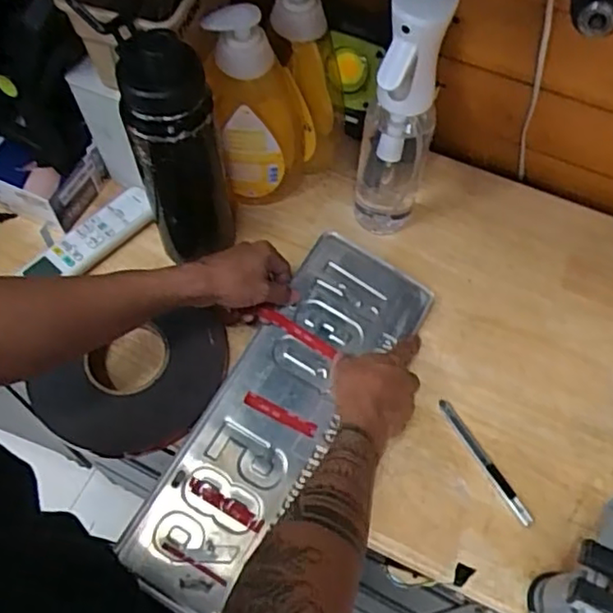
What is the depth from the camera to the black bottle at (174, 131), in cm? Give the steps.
Edge pixels: (142, 30), (214, 253)
Physical size across the view ≈ 21.3 cm
Size in pixels = √((214 - 142)² + (253 - 30)²) = 234 px
Focal length ≈ 640 px
Depth = focal length × physical size / size in pixels = 640 × 21.3 / 234 = 58.3 cm
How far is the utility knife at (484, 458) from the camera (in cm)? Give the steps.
Edge pixels: (440, 400), (530, 525)
Physical size across the view ≈ 14.6 cm
Size in pixels = √((530 - 440)² + (525 - 400)²) = 154 px
Depth = focal length × physical size / size in pixels = 640 × 14.6 / 154 = 60.7 cm
